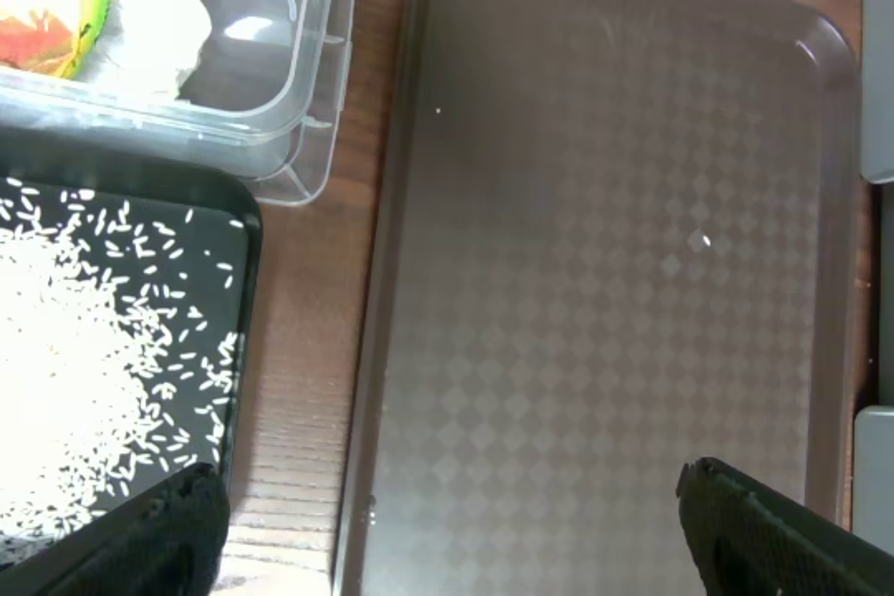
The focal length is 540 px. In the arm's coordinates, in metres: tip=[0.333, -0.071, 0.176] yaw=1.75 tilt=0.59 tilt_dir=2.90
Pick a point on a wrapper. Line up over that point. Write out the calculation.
Wrapper: pixel (15, 33)
Where the gripper would land: (349, 392)
Error right in the picture ~ -0.142 m
Error up in the picture ~ 0.150 m
Picture right, in the arm's axes = (cos(yaw), sin(yaw)) = (cos(1.75), sin(1.75)) = (-0.178, 0.984)
Picture up, in the arm's axes = (-sin(yaw), cos(yaw)) = (-0.984, -0.178)
Move = error right * picture right + error up * picture up = -0.142 * (-0.178, 0.984) + 0.150 * (-0.984, -0.178) = (-0.122, -0.166) m
Target = tip + move = (0.333, -0.071) + (-0.122, -0.166) = (0.211, -0.237) m
Length of the move = sqrt((-0.122)**2 + (-0.166)**2) = 0.206 m
Lined up to begin with (within 0.02 m)? 0.206 >= 0.02, so no
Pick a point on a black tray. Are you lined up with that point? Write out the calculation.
Black tray: pixel (240, 249)
Where the gripper would land: (349, 392)
Error right in the picture ~ -0.054 m
Error up in the picture ~ 0.070 m
Picture right, in the arm's axes = (cos(yaw), sin(yaw)) = (cos(1.75), sin(1.75)) = (-0.178, 0.984)
Picture up, in the arm's axes = (-sin(yaw), cos(yaw)) = (-0.984, -0.178)
Move = error right * picture right + error up * picture up = -0.054 * (-0.178, 0.984) + 0.070 * (-0.984, -0.178) = (-0.059, -0.066) m
Target = tip + move = (0.333, -0.071) + (-0.059, -0.066) = (0.274, -0.137) m
Length of the move = sqrt((-0.059)**2 + (-0.066)**2) = 0.089 m
Lined up (within 0.02 m)? 0.089 >= 0.02, so no
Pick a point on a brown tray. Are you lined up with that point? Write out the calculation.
Brown tray: pixel (611, 283)
Where the gripper would land: (349, 392)
Error right in the picture ~ 0.147 m
Error up in the picture ~ 0.061 m
Picture right, in the arm's axes = (cos(yaw), sin(yaw)) = (cos(1.75), sin(1.75)) = (-0.178, 0.984)
Picture up, in the arm's axes = (-sin(yaw), cos(yaw)) = (-0.984, -0.178)
Move = error right * picture right + error up * picture up = 0.147 * (-0.178, 0.984) + 0.061 * (-0.984, -0.178) = (-0.086, 0.134) m
Target = tip + move = (0.333, -0.071) + (-0.086, 0.134) = (0.247, 0.063) m
Length of the move = sqrt((-0.086)**2 + 0.134**2) = 0.159 m
Lined up (within 0.02 m)? 0.159 >= 0.02, so no
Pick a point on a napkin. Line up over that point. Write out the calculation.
Napkin: pixel (156, 40)
Where the gripper would land: (349, 392)
Error right in the picture ~ -0.091 m
Error up in the picture ~ 0.157 m
Picture right, in the arm's axes = (cos(yaw), sin(yaw)) = (cos(1.75), sin(1.75)) = (-0.178, 0.984)
Picture up, in the arm's axes = (-sin(yaw), cos(yaw)) = (-0.984, -0.178)
Move = error right * picture right + error up * picture up = -0.091 * (-0.178, 0.984) + 0.157 * (-0.984, -0.178) = (-0.138, -0.117) m
Target = tip + move = (0.333, -0.071) + (-0.138, -0.117) = (0.195, -0.188) m
Length of the move = sqrt((-0.138)**2 + (-0.117)**2) = 0.181 m
Lined up to begin with (within 0.02 m)? 0.181 >= 0.02, so no
